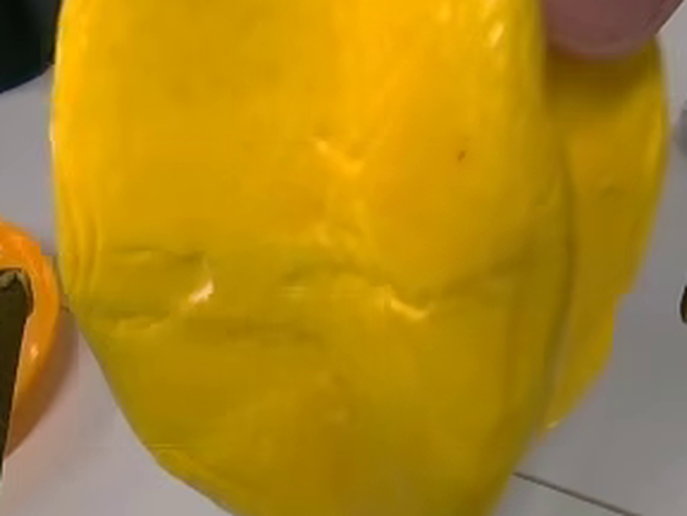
The estimated depth of the spot at pixel (650, 63) from the camera is 9.8 centimeters.
As far as I can tell, the spot at pixel (394, 488) is 9.2 centimeters from the camera.
The spot at pixel (213, 400) has a depth from the camera of 9.2 centimeters.
The 3D distance between the spot at pixel (244, 471) and the spot at pixel (213, 400) comes to 0.8 centimeters.
The spot at pixel (392, 213) is at a depth of 8.1 centimeters.
As far as I can tell, the spot at pixel (244, 471) is 9.4 centimeters from the camera.
Looking through the camera, the spot at pixel (103, 330) is about 9.1 centimeters away.
